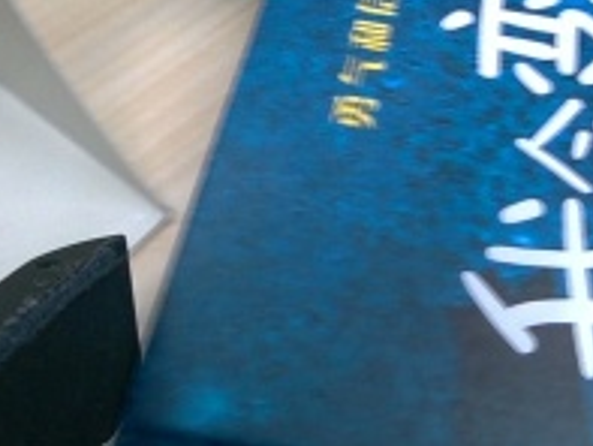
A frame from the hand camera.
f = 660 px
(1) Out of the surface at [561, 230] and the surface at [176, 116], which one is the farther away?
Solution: Probably the surface at [176, 116].
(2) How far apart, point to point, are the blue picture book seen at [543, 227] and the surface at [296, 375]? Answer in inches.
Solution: I get 1.6 inches.
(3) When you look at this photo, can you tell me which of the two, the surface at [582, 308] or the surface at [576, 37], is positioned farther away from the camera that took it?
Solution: The surface at [576, 37].
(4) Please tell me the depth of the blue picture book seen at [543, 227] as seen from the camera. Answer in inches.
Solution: It's 3.6 inches away.
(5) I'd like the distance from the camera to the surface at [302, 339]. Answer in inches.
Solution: Around 3.3 inches.
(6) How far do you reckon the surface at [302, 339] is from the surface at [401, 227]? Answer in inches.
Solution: I'd say 0.8 inches.
